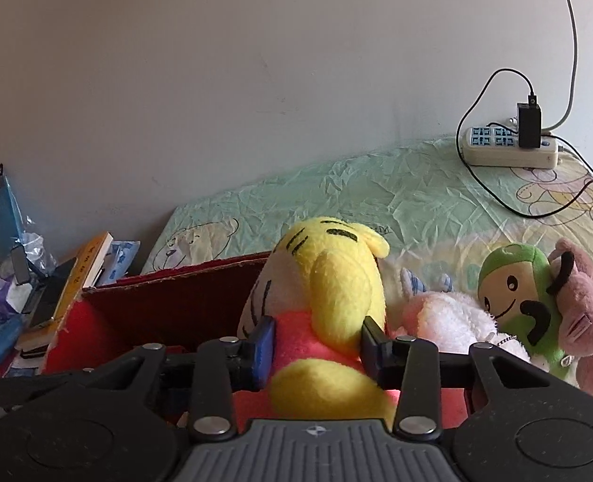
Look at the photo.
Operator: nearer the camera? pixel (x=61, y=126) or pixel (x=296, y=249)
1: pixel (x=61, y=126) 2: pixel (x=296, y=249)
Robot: 2
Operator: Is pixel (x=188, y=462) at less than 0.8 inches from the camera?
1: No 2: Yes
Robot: 1
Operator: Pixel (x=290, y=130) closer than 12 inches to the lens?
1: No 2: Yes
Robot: 1
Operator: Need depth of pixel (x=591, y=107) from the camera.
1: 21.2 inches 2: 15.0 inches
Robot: 1
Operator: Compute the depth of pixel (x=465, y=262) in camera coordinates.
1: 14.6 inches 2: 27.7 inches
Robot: 1
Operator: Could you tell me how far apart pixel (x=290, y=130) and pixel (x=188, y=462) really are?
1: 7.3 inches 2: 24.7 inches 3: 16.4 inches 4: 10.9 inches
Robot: 2
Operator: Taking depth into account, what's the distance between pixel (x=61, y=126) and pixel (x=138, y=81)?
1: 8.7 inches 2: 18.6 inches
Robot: 1
